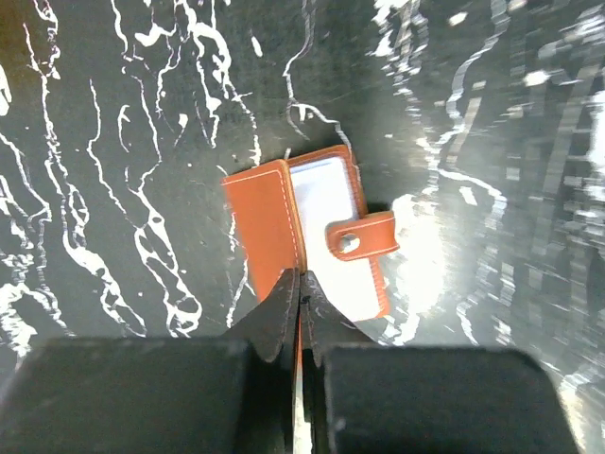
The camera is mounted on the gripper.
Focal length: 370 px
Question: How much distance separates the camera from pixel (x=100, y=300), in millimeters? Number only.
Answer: 261

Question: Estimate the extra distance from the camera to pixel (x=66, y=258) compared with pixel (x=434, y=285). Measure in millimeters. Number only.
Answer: 37

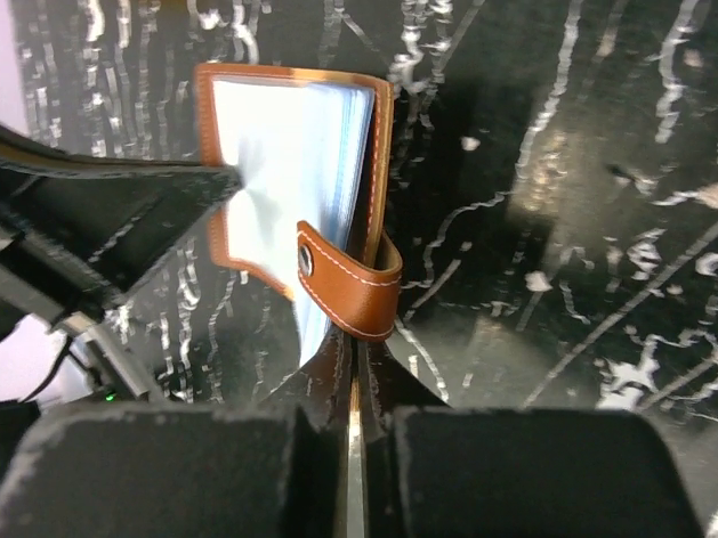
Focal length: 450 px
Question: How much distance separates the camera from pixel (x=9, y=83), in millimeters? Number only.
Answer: 505

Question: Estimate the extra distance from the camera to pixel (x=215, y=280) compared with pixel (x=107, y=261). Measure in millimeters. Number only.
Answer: 74

